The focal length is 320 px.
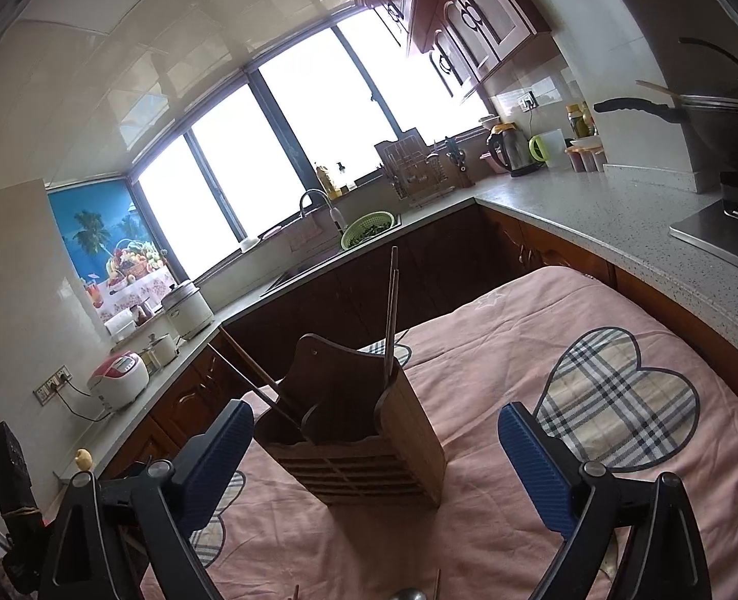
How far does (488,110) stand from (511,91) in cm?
30.4

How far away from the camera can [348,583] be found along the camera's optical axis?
19.1cm

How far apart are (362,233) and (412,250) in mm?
367

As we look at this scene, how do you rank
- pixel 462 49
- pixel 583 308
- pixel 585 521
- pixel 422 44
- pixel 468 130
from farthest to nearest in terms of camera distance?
pixel 468 130 → pixel 422 44 → pixel 462 49 → pixel 583 308 → pixel 585 521

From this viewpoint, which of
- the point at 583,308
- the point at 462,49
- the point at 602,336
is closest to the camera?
the point at 602,336

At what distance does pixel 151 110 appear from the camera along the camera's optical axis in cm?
134.0

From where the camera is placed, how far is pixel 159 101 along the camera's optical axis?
1.32 metres

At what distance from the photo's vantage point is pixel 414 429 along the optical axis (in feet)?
0.78

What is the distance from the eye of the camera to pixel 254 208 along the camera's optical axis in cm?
199.6

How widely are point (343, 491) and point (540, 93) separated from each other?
161.7 cm

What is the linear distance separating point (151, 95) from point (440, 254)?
1872mm

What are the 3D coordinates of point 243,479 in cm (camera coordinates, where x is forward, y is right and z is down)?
(38.3, -18.6, 26.2)

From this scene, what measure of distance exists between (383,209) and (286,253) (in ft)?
2.22

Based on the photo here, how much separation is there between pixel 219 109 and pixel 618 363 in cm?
238.5

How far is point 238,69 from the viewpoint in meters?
1.55

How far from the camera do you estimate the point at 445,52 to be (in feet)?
4.16

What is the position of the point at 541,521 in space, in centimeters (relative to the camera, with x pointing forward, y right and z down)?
(17.0, 13.3, 17.0)

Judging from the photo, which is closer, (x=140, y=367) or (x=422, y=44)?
(x=140, y=367)

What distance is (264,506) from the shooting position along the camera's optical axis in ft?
1.04

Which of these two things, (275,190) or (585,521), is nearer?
(585,521)

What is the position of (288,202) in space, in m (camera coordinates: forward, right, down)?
(1.985, -0.533, -0.652)

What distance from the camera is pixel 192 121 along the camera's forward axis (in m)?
1.68

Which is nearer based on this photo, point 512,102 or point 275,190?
point 512,102
